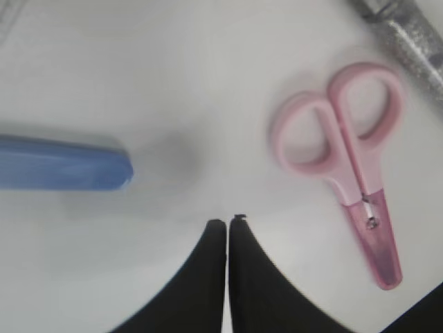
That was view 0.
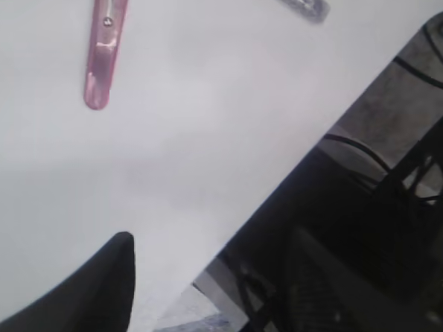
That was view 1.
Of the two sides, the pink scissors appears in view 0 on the right.
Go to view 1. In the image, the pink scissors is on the left.
